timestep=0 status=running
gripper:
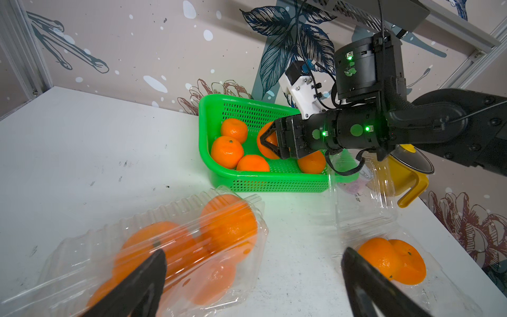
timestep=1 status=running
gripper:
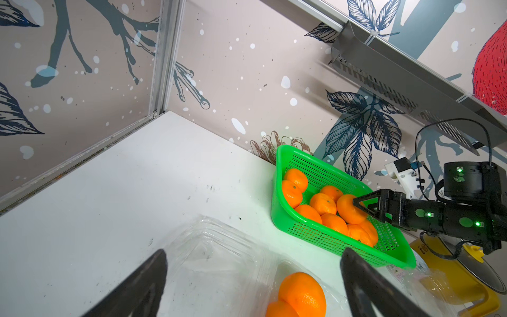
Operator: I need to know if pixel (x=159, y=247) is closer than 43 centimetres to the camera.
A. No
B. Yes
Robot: B
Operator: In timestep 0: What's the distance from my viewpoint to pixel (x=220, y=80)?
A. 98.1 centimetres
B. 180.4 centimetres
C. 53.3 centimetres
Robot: C
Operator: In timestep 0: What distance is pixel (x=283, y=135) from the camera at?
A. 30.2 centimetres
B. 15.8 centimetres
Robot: A
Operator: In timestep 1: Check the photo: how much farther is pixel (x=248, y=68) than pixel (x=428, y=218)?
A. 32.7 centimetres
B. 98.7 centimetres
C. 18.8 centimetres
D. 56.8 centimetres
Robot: C
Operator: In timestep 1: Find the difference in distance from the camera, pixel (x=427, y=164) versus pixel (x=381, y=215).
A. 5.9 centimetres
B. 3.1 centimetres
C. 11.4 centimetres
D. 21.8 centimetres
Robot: D
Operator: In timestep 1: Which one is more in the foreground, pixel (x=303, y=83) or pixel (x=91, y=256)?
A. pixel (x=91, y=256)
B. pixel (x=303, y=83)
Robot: A
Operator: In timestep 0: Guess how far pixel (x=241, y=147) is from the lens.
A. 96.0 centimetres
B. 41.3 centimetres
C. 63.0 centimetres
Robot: B
